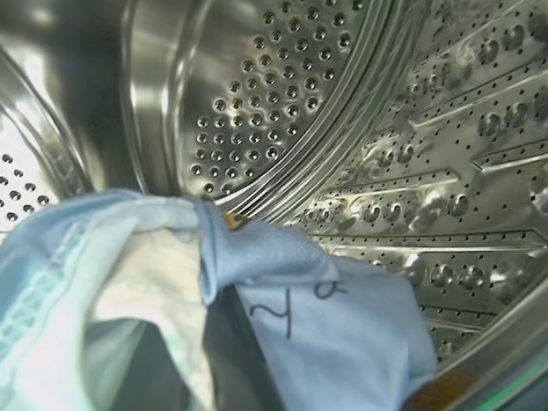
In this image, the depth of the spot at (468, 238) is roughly 26 cm.
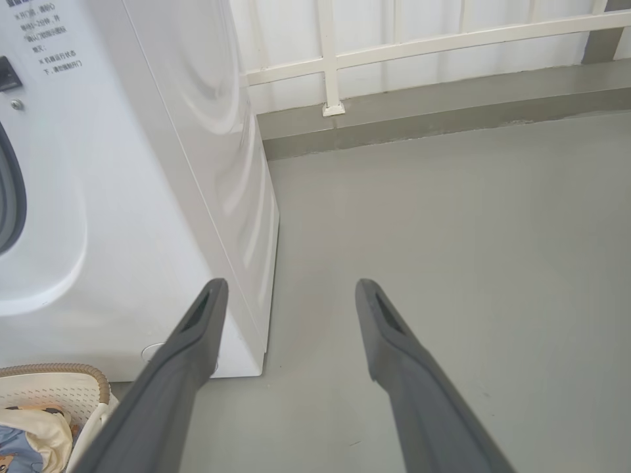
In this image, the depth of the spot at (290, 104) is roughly 103 cm.
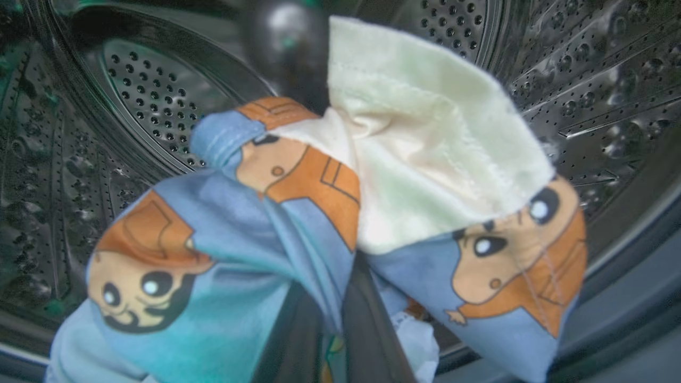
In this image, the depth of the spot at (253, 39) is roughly 29 cm.
